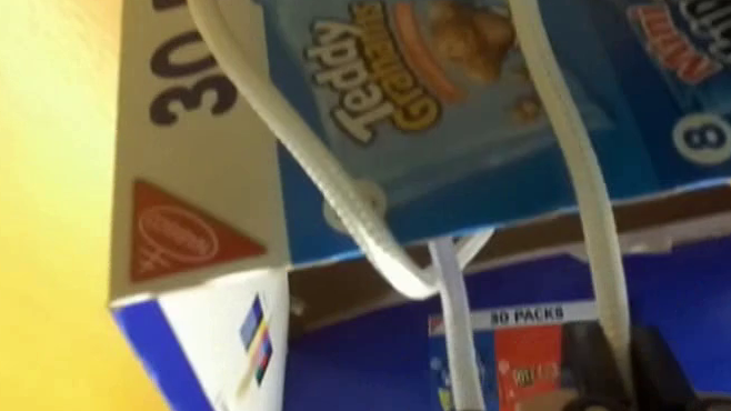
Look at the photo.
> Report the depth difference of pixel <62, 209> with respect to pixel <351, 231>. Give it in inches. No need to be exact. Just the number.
13
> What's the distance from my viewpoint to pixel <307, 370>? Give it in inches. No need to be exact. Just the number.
13
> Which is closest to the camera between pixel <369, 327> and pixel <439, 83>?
pixel <439, 83>
